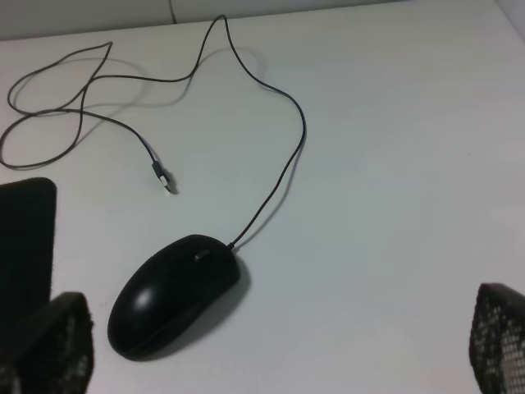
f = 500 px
How wide does the mouse measure?

6 cm

If you stretched a string from the loose plug at x=166, y=181 straight to the mouse at x=174, y=294, how long would it be?

14 cm

Determine the length of the mouse.

11 cm

Which is closest to the camera between the mouse and the loose plug?

The mouse

